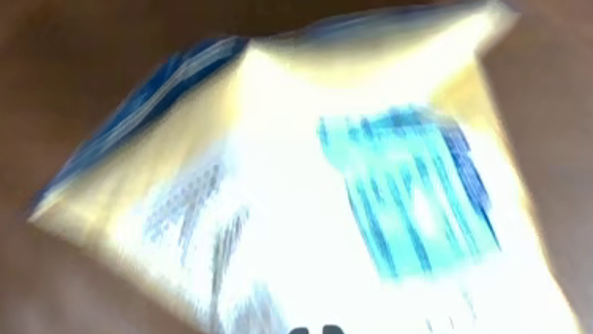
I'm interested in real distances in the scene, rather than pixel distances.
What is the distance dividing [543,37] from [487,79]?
1.8cm

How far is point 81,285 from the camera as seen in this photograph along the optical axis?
0.643 feet

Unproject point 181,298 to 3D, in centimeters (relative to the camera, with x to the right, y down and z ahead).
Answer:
(-4.2, 4.8, 18.8)

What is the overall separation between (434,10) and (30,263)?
0.557ft

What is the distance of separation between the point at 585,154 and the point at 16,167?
0.187 meters

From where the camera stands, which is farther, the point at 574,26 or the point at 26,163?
the point at 26,163

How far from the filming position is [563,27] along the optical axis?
0.134m

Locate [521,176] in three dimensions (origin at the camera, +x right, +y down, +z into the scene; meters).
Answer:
(0.066, 0.003, 0.148)

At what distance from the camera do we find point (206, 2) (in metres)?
0.153

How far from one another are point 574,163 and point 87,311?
0.178m

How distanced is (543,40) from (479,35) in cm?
1.7

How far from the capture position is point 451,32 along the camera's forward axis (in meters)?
0.123

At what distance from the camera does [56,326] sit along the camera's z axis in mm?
205

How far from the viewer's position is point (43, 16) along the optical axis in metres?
0.166

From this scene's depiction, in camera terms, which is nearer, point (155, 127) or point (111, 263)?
point (155, 127)

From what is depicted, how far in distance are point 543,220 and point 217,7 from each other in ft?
0.382

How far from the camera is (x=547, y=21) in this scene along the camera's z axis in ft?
0.440

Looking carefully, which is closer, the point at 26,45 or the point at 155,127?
the point at 155,127

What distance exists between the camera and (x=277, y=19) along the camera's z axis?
15.0 centimetres

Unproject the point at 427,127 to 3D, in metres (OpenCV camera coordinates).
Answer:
(0.034, -0.010, 0.130)

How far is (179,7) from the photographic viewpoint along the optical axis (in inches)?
6.12
